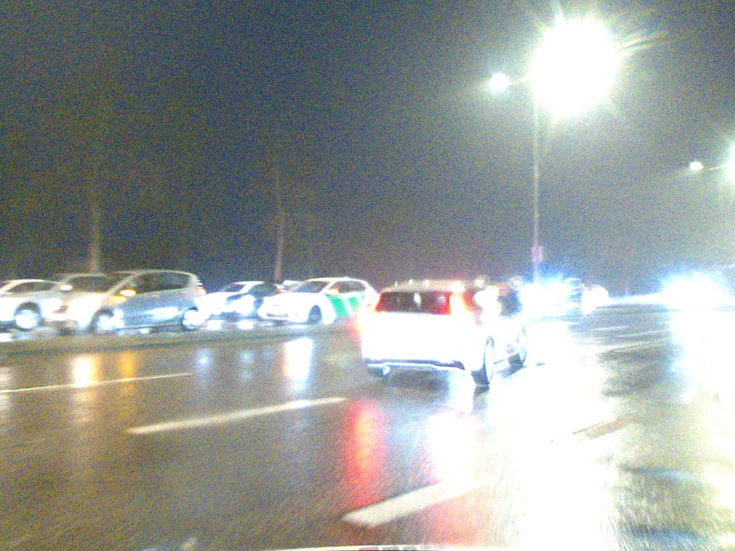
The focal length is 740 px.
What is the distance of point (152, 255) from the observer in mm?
47284

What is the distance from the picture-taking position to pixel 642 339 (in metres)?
19.1

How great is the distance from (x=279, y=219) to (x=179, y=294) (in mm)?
20844

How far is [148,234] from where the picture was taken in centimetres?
4563

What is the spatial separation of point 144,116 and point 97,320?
57.6ft

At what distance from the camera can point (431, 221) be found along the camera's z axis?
58792 mm

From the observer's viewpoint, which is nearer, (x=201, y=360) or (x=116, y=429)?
(x=116, y=429)

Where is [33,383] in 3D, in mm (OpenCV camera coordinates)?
(-4534, 1398, 10154)

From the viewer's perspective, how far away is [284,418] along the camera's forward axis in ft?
26.3

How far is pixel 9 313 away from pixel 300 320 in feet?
25.4

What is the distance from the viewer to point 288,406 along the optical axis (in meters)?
8.74

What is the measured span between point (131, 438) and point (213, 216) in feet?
142

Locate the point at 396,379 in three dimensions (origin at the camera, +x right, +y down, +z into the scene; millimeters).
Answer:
(417, 1430, 10729)

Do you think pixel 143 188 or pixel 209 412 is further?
pixel 143 188

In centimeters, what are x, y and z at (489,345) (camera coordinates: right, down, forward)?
(172, 94, 1040)

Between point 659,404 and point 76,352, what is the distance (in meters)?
10.1

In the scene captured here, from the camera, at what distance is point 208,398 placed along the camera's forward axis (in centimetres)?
918

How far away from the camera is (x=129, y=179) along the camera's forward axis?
3069 cm

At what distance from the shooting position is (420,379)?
11.0 meters

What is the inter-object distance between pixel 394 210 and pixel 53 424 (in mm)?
52284

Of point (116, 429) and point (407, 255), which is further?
point (407, 255)

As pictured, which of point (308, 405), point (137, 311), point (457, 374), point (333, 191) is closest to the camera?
point (308, 405)

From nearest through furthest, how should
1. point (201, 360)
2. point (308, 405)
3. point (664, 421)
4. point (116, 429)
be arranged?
1. point (116, 429)
2. point (664, 421)
3. point (308, 405)
4. point (201, 360)
